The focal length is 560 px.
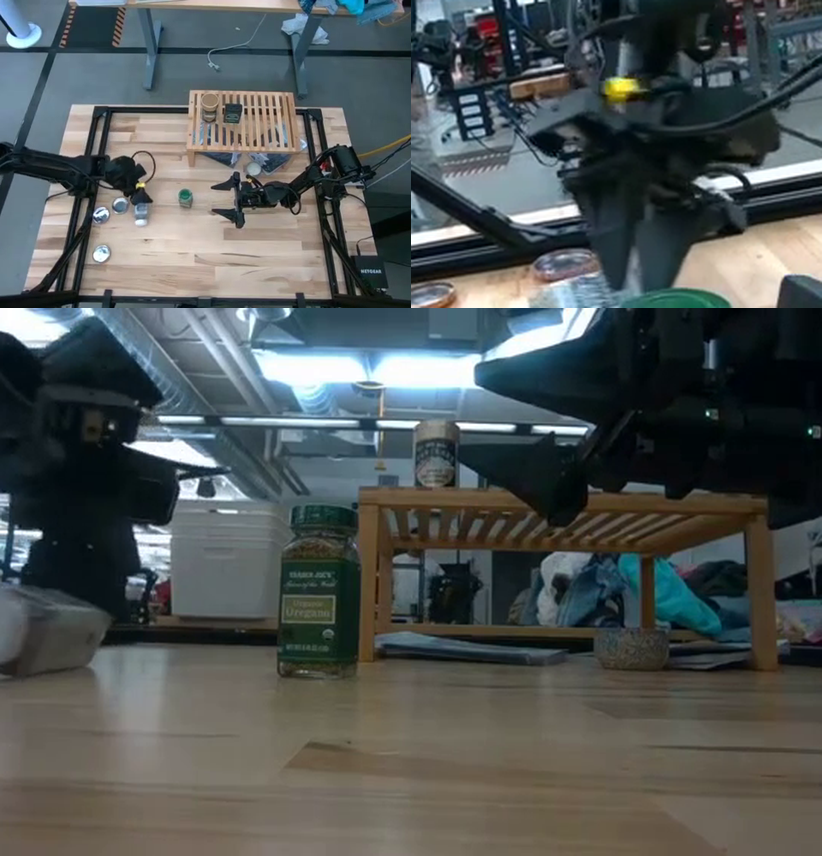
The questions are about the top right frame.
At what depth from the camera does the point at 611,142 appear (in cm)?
34.2

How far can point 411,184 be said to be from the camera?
538 mm

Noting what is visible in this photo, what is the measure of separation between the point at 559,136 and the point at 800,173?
1.502ft

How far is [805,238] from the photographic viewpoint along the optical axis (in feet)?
1.74

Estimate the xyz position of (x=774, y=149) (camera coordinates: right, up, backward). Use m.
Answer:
(0.097, 0.002, -0.372)

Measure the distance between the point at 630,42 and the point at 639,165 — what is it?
3.52 inches

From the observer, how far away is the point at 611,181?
352 mm

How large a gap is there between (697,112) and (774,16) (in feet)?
14.76

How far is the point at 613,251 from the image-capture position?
0.34 meters

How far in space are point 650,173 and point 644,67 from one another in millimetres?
74

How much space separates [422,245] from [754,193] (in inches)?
14.74

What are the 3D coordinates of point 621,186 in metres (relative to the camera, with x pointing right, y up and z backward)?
(0.002, -0.020, -0.348)

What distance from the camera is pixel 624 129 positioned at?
0.34 m

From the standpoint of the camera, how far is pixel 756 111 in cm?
34.0

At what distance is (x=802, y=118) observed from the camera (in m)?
4.31

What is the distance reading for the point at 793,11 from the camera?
4.59 m

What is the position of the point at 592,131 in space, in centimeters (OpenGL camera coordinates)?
(-1.6, 1.3, -33.9)
